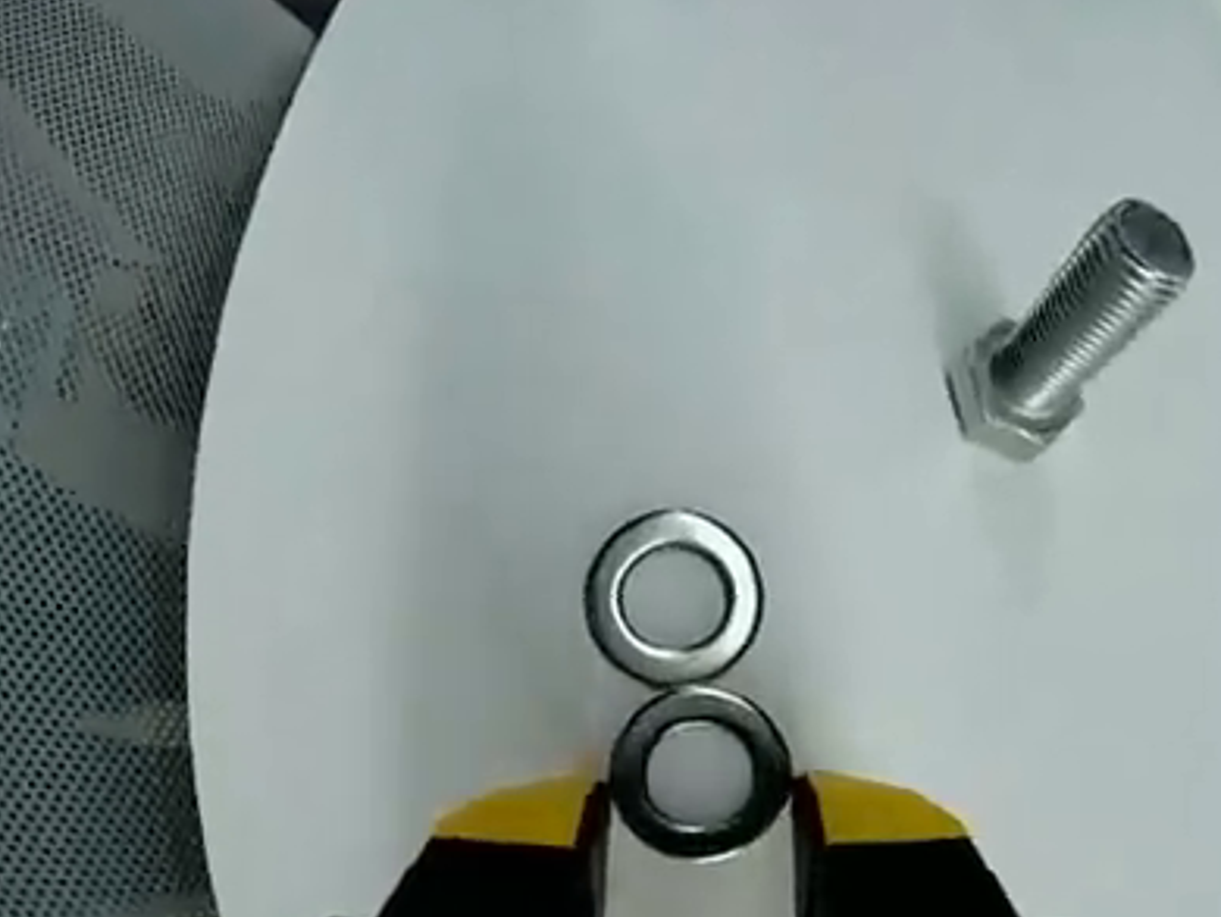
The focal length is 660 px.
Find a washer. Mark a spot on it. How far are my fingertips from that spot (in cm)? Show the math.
Where the fingertips would meet: at (728, 759), depth ≈ 12.8 cm
Washer: at (668, 527), depth ≈ 14.0 cm
Forward = object depth - fingertip depth = 14.0 - 12.8 = 1.2 cm
Right of the fingertips ≈ -1.2 cm
Down from the fingertips ≈ -4.7 cm
Straight-line distance = √(forward² + right² + down²) = √(1.2² + (-1.2)² + (-4.7)²) = 5.0 cm
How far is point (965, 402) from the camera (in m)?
0.143
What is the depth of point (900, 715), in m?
0.127
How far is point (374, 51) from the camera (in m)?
0.205
